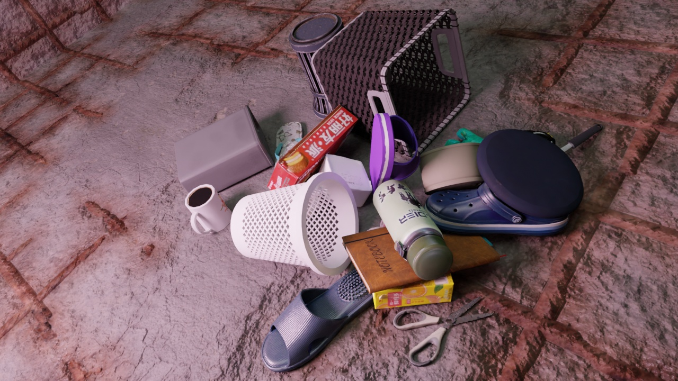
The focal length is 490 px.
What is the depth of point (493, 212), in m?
0.83
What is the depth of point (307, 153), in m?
1.07
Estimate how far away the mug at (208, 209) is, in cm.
112.4
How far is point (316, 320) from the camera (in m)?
0.83
